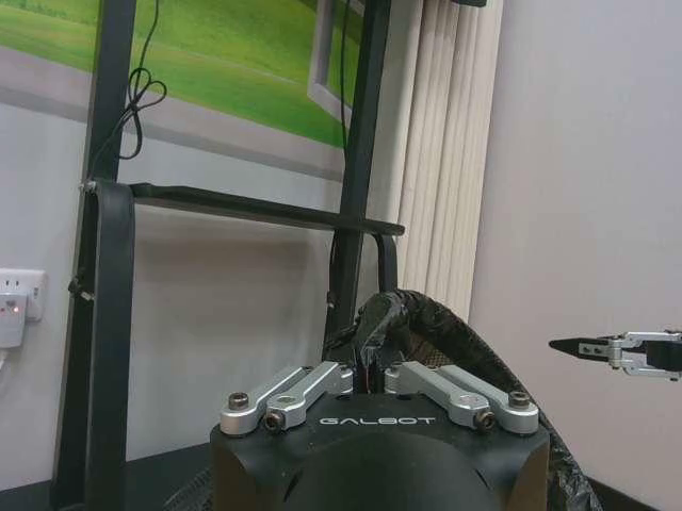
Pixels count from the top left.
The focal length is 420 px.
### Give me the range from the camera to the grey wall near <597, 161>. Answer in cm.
103.0 cm

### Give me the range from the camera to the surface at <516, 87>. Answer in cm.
119.0 cm

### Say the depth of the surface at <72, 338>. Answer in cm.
61.7 cm

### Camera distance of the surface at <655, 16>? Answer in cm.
95.4 cm

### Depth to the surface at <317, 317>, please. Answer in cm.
108.2 cm

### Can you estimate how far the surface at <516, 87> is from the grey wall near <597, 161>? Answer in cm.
32.4 cm

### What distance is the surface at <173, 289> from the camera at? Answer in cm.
84.1 cm

